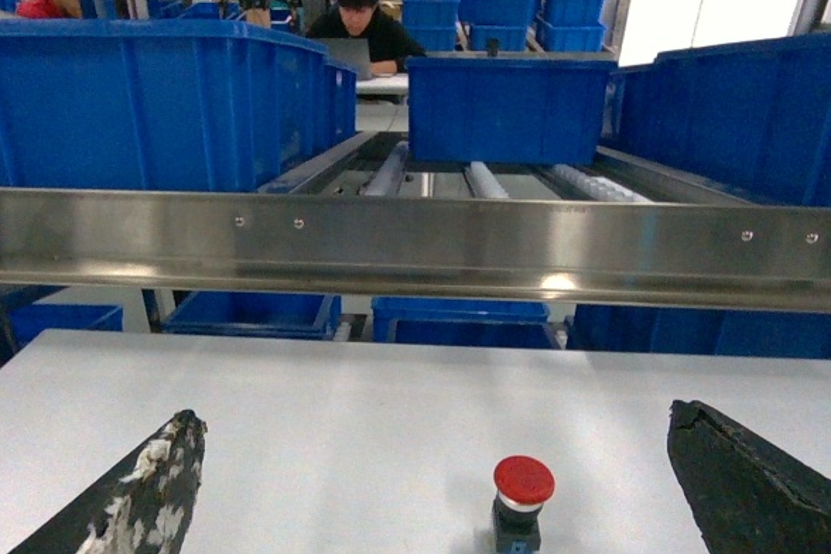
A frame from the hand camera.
[request] Measure the sideways offset of the red mushroom-capped push-button located at (520, 509) from the jaws. Answer in centimetres. A rough figure will do. Tell me briefly.
[reply] Estimate: 7 centimeters to the right.
[request] How far does the hand have to reach forward to get level with the red mushroom-capped push-button located at (520, 509), in centimetres? A rough figure will do. Answer in a sentence.
[reply] It's 16 centimeters.
[request] In this camera frame, is the red mushroom-capped push-button located at (520, 509) above or below where the gripper is pointing, i.e. should it move up or down? Answer in a sentence.
[reply] Go down to aim at the red mushroom-capped push-button located at (520, 509).
